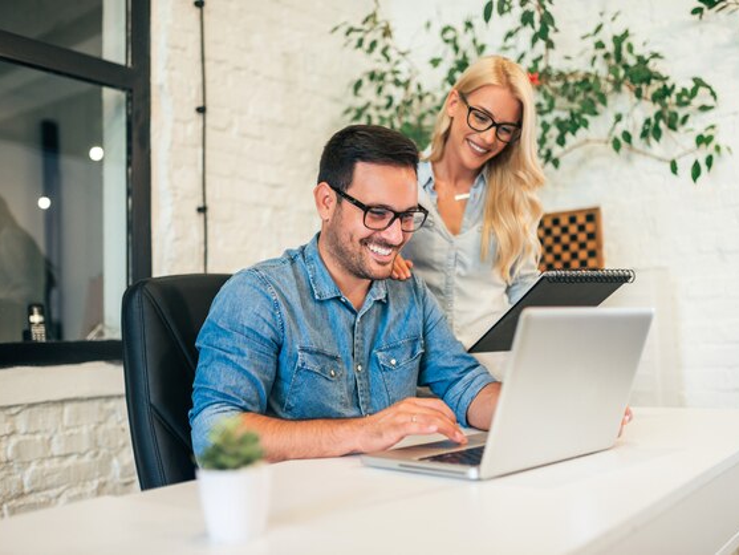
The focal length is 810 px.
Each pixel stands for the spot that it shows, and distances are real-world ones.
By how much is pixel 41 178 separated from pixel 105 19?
587mm

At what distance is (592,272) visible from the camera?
1486 millimetres

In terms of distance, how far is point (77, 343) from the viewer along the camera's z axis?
240 cm

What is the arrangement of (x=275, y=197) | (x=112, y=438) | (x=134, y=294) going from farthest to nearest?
(x=275, y=197)
(x=112, y=438)
(x=134, y=294)

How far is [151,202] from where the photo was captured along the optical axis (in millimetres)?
2681

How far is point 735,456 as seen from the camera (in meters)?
1.19

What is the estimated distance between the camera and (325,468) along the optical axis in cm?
117

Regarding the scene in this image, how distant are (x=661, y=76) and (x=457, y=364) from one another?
61.0 inches

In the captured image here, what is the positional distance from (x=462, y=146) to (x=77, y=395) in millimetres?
1322

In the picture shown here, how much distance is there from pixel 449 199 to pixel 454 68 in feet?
3.59

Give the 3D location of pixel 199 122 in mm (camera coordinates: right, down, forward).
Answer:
(-590, -537, 2829)

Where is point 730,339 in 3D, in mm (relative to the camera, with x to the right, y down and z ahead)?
(1180, 202, 2627)

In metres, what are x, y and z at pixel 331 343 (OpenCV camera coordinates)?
(-0.07, 0.13, 1.55)

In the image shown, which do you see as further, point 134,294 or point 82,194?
point 82,194

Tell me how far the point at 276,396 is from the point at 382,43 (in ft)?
7.77

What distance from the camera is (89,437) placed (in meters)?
2.45

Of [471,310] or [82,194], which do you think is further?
[82,194]

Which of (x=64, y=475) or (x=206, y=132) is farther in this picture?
(x=206, y=132)

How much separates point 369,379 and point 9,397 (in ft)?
3.79

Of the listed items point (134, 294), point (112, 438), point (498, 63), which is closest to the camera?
point (134, 294)

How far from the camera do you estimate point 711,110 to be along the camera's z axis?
2673mm

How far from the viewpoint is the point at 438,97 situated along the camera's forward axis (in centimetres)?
334

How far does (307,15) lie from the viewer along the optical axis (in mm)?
3295
